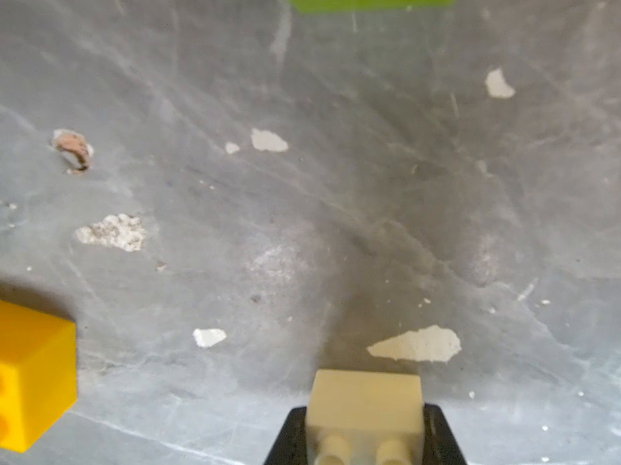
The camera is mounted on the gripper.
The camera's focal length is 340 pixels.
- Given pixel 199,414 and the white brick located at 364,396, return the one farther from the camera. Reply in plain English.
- As for pixel 199,414 and the white brick located at 364,396, the farther away is pixel 199,414.
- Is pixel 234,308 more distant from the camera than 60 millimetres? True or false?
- true
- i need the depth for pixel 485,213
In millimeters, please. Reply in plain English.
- Pixel 485,213 lies at roughly 80 millimetres from the camera.
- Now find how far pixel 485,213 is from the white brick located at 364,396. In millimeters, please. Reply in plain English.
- A string stretched from the white brick located at 364,396 to pixel 485,213 would measure 56 millimetres.
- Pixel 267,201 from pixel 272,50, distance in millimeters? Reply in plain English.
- The distance of pixel 267,201 from pixel 272,50 is about 34 millimetres.
